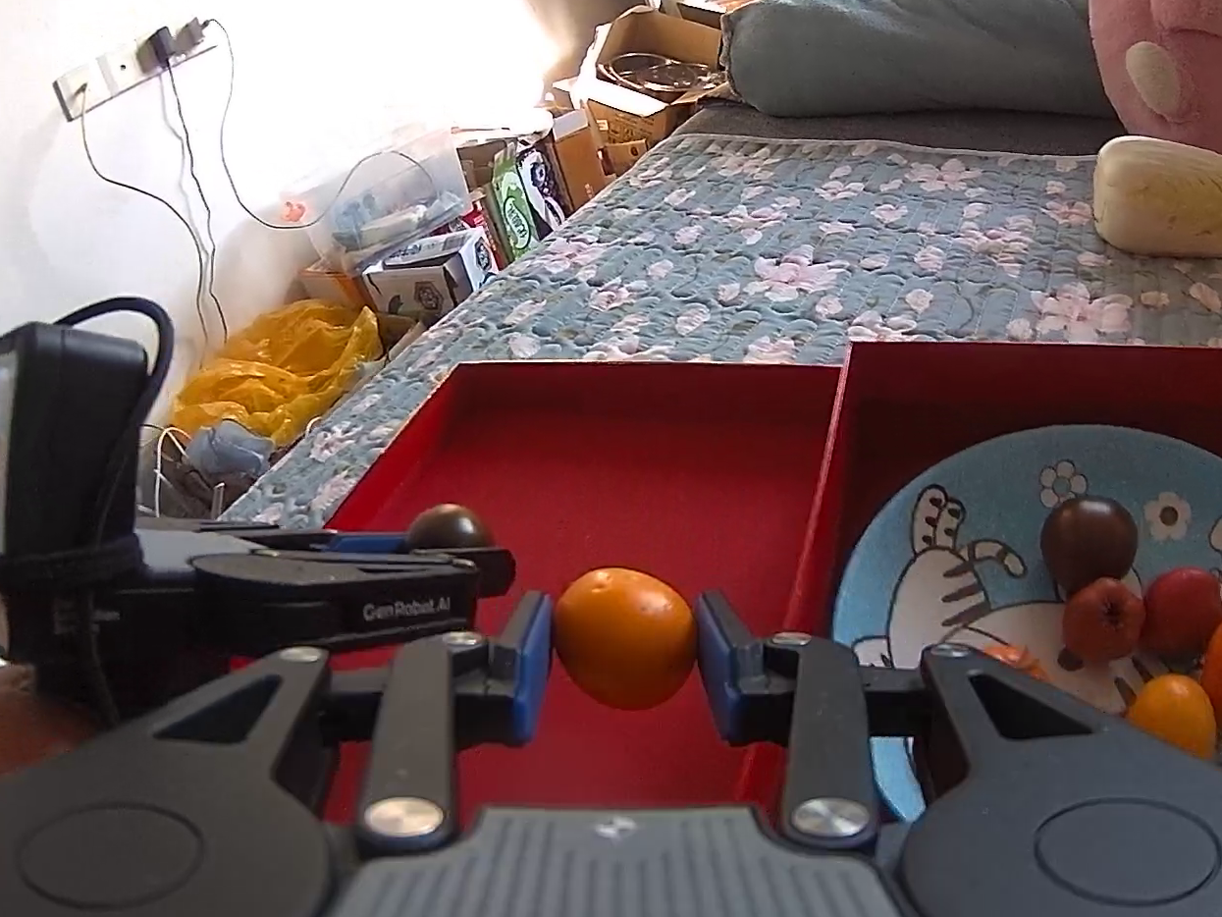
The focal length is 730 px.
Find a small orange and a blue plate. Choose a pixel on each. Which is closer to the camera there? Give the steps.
Small orange: pixel (625, 649), depth ≈ 12.5 cm
Blue plate: pixel (932, 613), depth ≈ 25.2 cm
Depths: 12.5 < 25.2
Closer to the camera: small orange
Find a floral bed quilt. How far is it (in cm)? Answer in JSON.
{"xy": [805, 259], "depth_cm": 50.4}
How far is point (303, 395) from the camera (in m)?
1.138
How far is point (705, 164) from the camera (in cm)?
69.9
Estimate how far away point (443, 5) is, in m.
1.538
